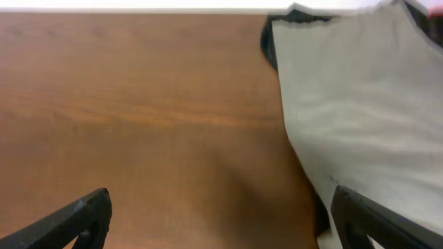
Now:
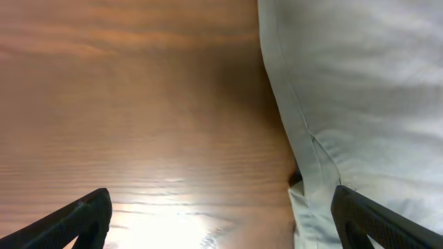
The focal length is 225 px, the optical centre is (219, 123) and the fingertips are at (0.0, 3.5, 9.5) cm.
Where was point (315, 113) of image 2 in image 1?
[327, 165]
